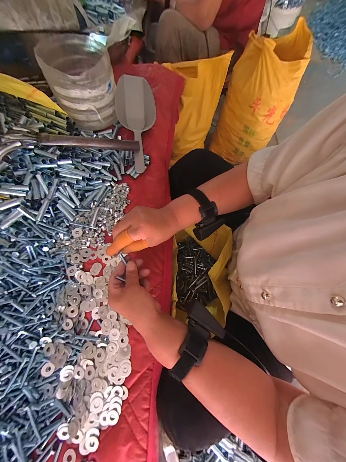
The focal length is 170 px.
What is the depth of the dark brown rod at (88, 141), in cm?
41.4
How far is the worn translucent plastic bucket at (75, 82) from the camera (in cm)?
44.1
